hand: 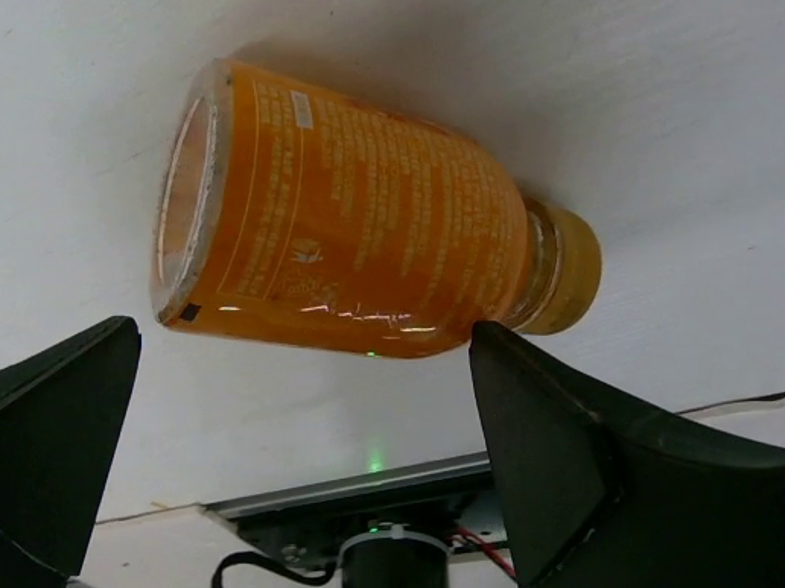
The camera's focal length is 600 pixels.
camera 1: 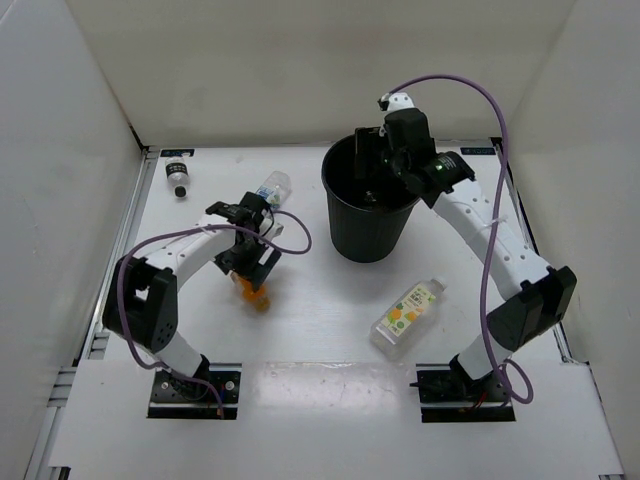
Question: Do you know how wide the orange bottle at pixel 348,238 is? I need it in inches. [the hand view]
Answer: 2.4 inches

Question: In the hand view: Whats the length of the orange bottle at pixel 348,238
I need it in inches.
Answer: 5.0 inches

